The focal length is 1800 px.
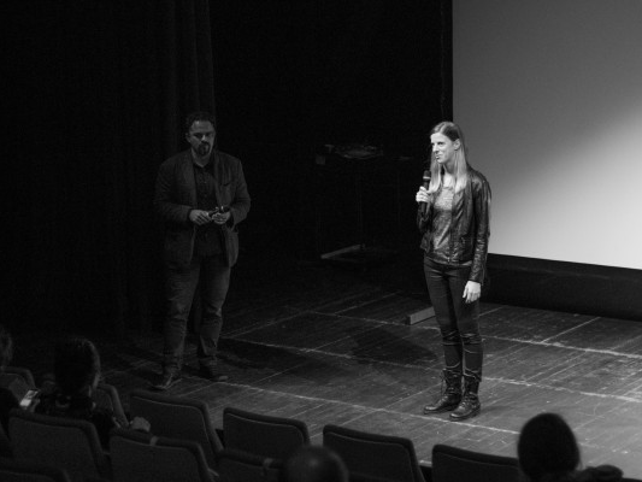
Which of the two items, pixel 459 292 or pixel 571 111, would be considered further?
pixel 571 111

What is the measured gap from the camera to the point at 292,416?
896 centimetres

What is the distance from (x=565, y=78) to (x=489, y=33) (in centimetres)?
71

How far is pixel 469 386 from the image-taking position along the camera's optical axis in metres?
8.74

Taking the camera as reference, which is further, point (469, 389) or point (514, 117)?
point (514, 117)

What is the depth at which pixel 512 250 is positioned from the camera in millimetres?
11880

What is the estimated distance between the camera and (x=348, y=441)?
6.02m

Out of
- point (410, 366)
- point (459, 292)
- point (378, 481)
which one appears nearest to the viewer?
point (378, 481)

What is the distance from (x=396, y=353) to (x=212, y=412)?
1677 mm

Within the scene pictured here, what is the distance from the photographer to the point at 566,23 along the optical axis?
11195 millimetres

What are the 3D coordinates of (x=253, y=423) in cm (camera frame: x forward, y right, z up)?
(631, -24, -64)

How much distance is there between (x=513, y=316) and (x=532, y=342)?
0.88 meters

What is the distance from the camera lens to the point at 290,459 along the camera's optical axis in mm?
3858

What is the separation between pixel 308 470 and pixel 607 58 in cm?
760

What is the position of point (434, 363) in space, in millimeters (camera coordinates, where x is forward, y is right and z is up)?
(10153, 640, -691)

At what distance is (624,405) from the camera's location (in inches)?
352

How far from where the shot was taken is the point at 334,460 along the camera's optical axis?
3.86 metres

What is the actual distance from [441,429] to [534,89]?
3583 millimetres

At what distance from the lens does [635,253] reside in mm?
11074

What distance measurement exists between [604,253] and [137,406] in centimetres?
516

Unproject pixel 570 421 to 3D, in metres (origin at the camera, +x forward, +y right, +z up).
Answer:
(8.64, 1.20, -0.87)

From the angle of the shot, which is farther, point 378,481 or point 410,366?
point 410,366

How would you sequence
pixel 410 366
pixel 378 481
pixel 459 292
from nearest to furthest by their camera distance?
pixel 378 481 < pixel 459 292 < pixel 410 366
